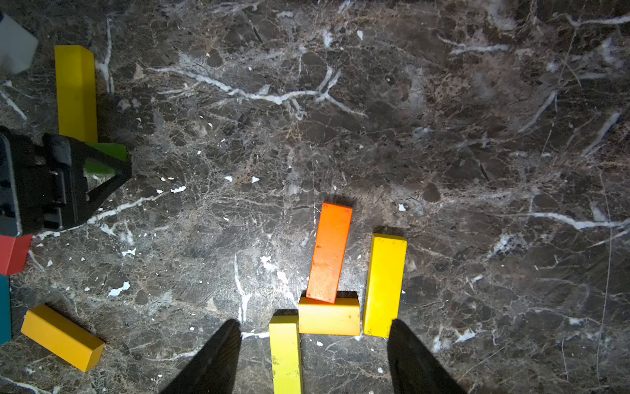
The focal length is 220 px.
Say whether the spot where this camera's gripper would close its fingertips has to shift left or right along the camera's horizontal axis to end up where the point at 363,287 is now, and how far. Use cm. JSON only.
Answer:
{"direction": "right", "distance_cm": 5.2}

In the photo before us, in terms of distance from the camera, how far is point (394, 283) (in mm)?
207

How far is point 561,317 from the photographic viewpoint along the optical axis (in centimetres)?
20.8

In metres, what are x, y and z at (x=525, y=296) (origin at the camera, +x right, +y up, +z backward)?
(0.203, -0.085, -0.210)

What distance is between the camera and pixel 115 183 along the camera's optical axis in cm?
19.5

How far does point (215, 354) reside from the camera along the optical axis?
0.238ft

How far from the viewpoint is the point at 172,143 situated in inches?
9.25

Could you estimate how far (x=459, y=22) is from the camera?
0.198 meters

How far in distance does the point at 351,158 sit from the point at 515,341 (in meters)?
0.230

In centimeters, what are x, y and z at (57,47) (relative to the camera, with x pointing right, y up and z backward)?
(-25.7, 14.5, -22.3)

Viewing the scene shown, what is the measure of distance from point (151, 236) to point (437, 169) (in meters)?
0.308

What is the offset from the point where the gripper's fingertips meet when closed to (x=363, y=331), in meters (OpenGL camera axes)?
(0.050, -0.067, -0.119)

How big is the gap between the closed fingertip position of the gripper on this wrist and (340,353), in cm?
17.3

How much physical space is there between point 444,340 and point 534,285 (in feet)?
0.315

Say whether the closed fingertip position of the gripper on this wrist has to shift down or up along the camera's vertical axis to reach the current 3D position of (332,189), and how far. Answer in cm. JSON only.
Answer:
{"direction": "up", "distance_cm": 6.1}

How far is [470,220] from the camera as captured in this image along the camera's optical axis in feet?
0.689

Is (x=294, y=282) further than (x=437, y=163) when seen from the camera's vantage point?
Yes

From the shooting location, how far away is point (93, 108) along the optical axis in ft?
0.778

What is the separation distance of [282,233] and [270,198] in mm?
36

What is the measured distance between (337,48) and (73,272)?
0.376 meters

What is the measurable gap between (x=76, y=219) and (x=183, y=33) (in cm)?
18.8

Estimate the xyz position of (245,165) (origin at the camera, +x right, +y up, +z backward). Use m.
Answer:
(-0.069, 0.034, -0.229)

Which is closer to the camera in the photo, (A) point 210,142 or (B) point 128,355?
(A) point 210,142

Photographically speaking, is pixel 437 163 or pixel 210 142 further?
pixel 210 142

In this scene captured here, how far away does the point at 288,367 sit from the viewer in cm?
22.5
